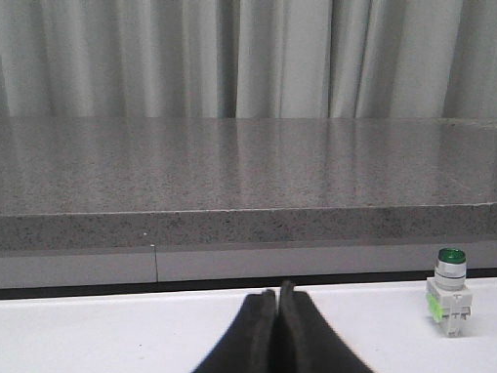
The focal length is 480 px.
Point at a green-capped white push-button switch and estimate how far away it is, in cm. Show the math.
Pixel: (449, 306)
Endpoints: (449, 248), (449, 336)
Size in pixels = 336 - 248 = 88 px
True size ≈ 8.4 cm
Depth = focal length * true size / size in pixels = 480 * 8.4 / 88 = 45.8 cm
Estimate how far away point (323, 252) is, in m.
0.548
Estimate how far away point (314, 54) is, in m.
1.043
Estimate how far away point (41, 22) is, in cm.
101.9
